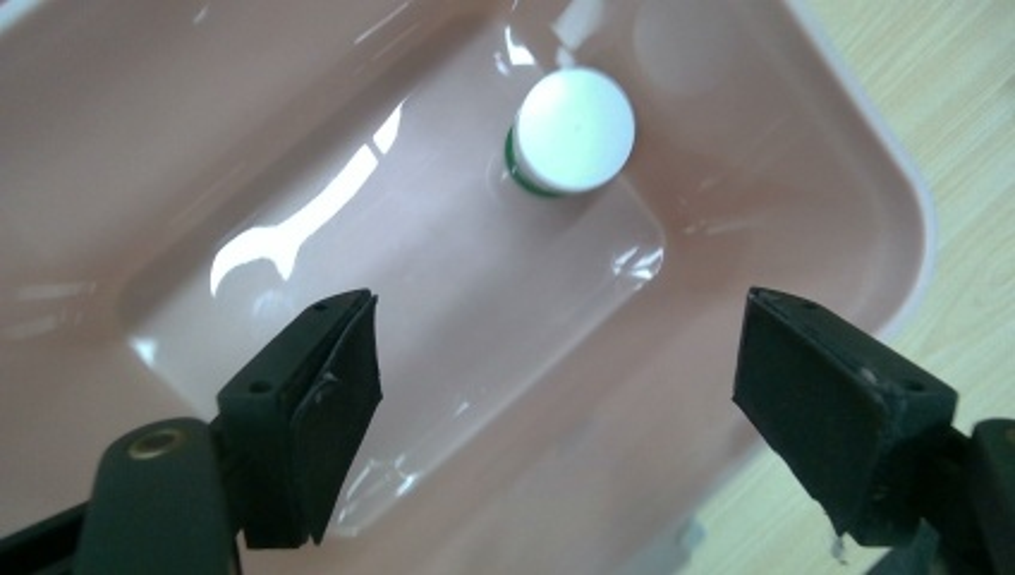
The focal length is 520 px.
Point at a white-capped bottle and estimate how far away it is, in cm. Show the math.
Position in the image: (573, 130)
Opposite edges: (511, 131), (635, 131)
Apparent size = 635 - 511 = 124 px
Real size ≈ 4.2 cm
Distance from the camera = focal length · real size / apparent size = 520 · 4.2 / 124 = 17.6 cm
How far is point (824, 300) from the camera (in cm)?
14.0
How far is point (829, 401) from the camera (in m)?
0.075
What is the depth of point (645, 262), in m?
0.238
